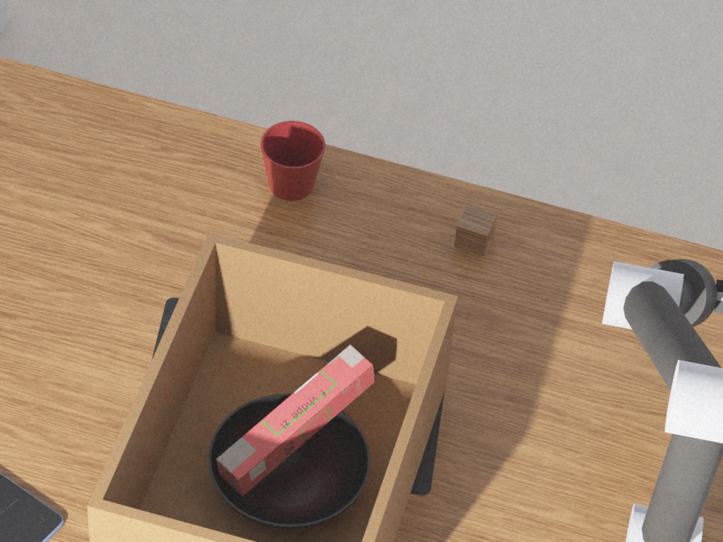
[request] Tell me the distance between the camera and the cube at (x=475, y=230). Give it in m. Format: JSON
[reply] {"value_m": 2.85}
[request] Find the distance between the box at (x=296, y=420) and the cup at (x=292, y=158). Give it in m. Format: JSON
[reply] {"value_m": 0.47}
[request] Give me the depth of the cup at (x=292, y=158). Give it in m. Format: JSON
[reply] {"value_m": 2.94}
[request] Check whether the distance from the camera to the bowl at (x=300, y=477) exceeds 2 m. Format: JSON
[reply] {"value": true}
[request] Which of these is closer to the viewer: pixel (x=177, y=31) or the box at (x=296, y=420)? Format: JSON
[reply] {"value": "box at (x=296, y=420)"}
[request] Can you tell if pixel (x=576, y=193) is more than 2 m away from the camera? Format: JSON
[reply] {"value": true}
